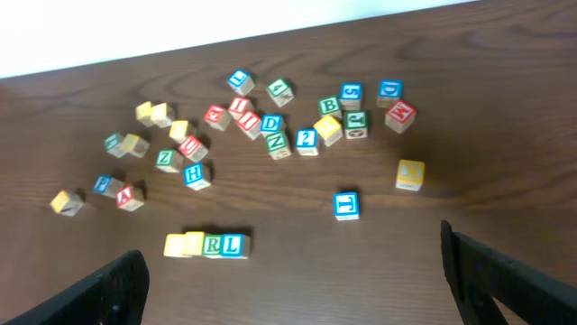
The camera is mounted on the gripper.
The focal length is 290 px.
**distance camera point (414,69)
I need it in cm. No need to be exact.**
46 centimeters

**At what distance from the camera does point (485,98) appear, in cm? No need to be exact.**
42 centimeters

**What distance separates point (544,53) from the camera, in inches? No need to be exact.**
17 inches

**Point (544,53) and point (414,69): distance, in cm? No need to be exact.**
18 centimeters

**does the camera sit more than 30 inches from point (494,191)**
no

